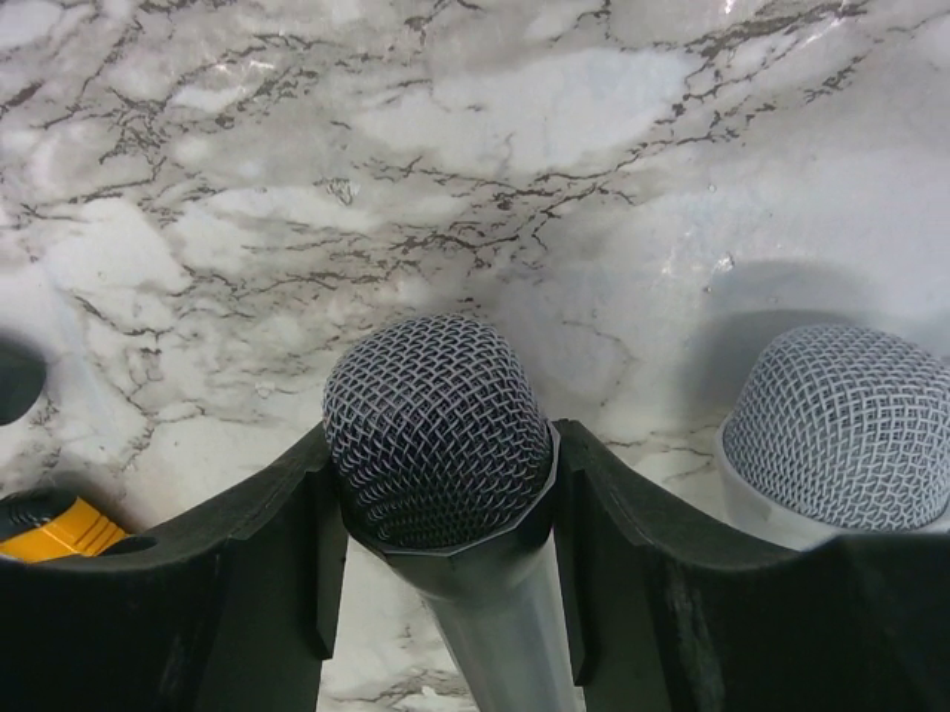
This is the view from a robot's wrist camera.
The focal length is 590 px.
Where is the microphone at column 443, row 444 left-right relative to the gripper fingers, and how far? I need it in millimetres. No need to be exact.
1 millimeter to the left
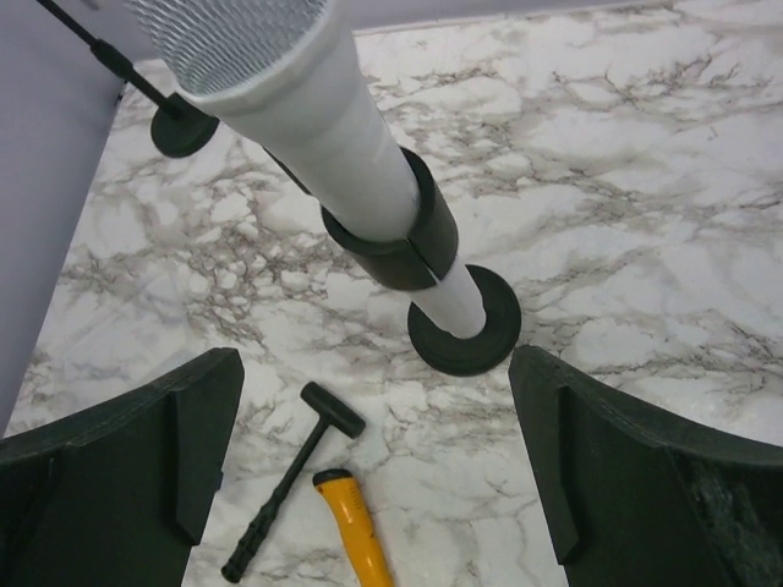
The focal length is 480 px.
Where is the microphone at column 270, row 66 left-right relative to the gripper fingers, and how far?
Options: 22 millimeters to the right | 22 millimeters to the left
22 millimeters to the left
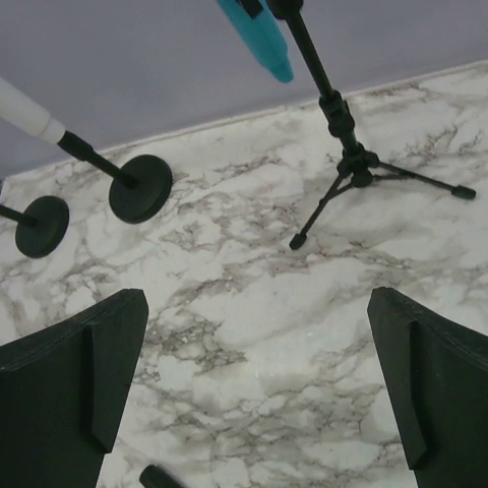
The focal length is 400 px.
Where is the blue microphone left-right relative to the gripper fingers, and how far? I need it in millimetres. No need to be exact.
6 millimeters to the left
